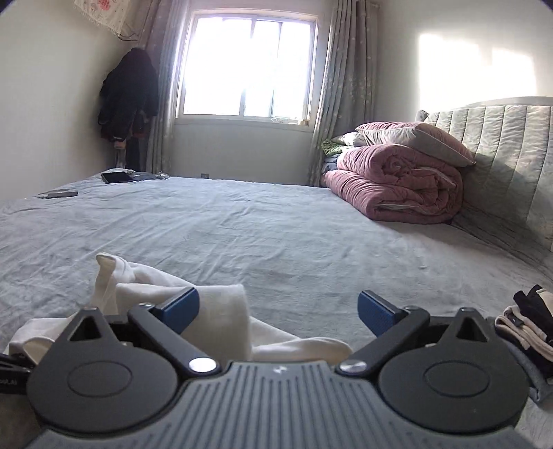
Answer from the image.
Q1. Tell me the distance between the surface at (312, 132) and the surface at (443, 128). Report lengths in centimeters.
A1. approx 143.6 centimeters

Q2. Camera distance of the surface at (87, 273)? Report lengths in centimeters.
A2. The camera is 35.0 centimeters from the surface at (87, 273).

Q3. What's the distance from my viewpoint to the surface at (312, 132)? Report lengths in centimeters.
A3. Looks like 243.8 centimeters.

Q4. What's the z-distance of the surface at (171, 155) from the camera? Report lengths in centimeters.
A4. The camera is 239.3 centimeters from the surface at (171, 155).

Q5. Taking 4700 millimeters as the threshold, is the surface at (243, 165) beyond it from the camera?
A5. no

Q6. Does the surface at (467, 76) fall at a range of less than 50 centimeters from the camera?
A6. no

